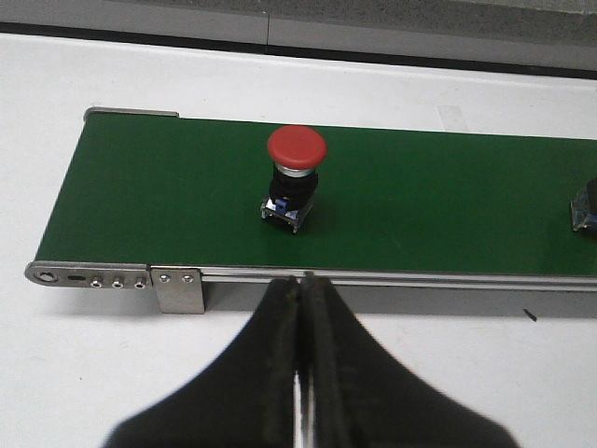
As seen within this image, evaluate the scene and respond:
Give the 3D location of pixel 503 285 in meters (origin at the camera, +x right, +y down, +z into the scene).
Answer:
(0.153, 0.061, 0.345)

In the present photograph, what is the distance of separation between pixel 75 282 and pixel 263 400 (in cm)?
29.3

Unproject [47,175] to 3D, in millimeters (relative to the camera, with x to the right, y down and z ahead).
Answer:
(-237, -26, 433)

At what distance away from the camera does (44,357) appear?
0.333 metres

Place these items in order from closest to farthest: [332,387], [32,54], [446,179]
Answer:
1. [332,387]
2. [446,179]
3. [32,54]

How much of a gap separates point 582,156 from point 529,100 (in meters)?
0.183

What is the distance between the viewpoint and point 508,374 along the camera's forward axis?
36.2cm

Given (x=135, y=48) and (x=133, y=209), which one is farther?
(x=135, y=48)

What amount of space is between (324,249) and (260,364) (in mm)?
258

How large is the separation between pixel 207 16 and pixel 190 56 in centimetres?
5.1

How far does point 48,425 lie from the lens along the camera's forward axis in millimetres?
307

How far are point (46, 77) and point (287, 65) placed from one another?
0.277 m

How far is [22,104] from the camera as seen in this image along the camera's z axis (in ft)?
1.594

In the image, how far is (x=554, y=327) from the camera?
39.2 centimetres

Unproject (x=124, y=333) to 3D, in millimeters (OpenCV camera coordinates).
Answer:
(-133, 99, 350)

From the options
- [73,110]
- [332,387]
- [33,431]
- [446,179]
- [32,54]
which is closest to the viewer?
[332,387]

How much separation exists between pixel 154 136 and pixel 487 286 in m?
0.291

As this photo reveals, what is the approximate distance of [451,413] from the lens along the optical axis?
0.063m

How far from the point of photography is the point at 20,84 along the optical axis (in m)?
0.504

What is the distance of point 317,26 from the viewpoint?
1.835 feet

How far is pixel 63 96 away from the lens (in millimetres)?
499

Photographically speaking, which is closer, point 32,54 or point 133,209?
point 133,209

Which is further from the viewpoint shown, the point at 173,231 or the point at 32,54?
the point at 32,54
